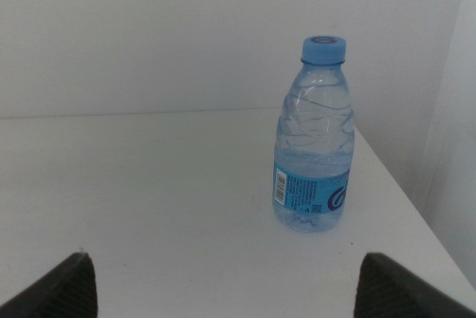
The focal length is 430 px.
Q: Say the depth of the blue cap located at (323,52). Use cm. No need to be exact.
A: 31 cm.
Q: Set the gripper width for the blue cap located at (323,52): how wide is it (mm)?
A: Maybe 30 mm.
